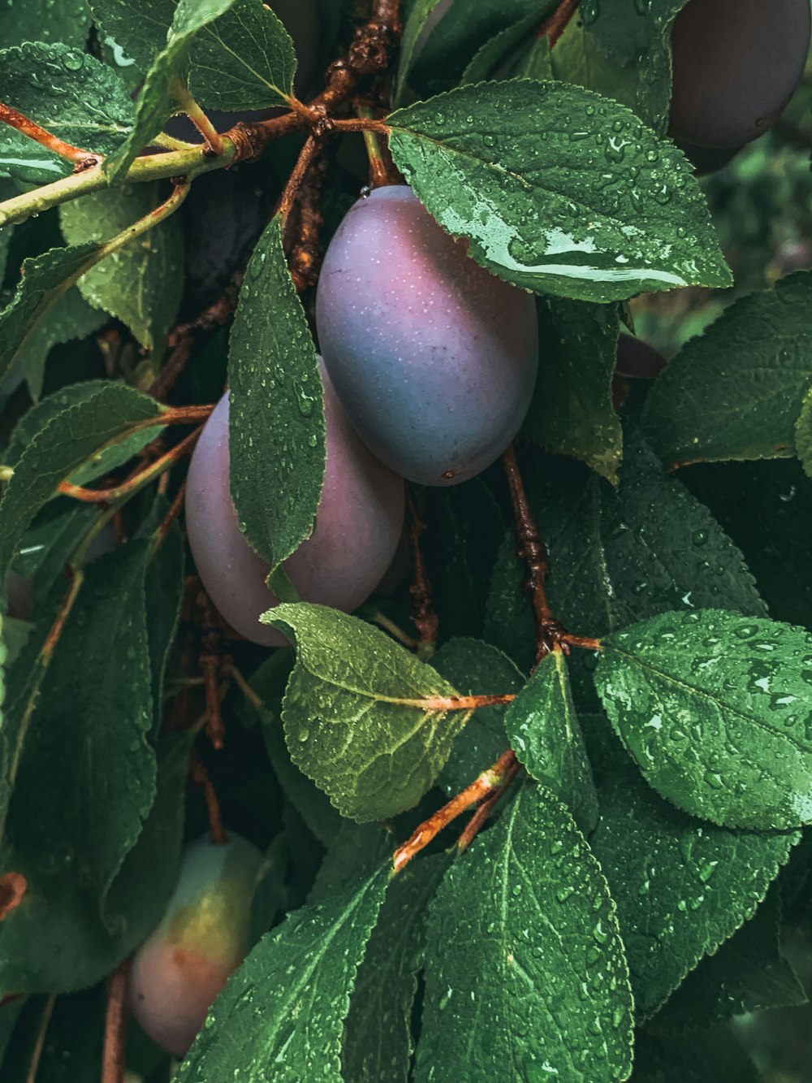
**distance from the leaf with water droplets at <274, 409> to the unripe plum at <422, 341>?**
1 inch

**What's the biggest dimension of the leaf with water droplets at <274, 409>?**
2 inches

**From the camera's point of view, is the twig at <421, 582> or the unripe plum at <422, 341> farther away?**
the twig

